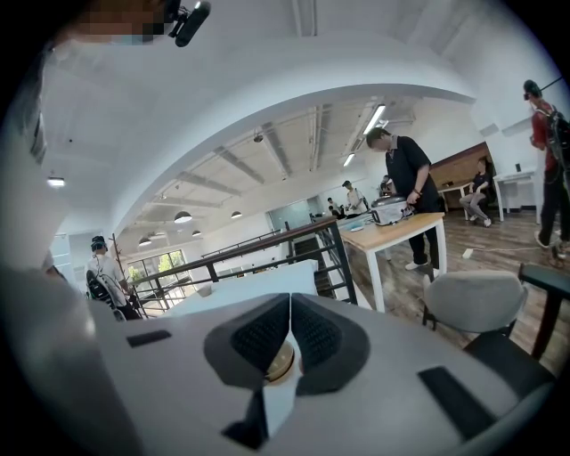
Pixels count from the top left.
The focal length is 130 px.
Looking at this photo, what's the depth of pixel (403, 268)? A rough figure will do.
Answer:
1.48m
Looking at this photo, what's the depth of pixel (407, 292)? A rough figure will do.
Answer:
1.07m
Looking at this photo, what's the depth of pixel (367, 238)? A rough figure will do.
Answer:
1.04m
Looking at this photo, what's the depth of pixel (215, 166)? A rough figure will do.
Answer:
3.84m
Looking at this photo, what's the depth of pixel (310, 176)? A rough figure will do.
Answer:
5.61m
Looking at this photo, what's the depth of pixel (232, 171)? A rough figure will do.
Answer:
4.51m
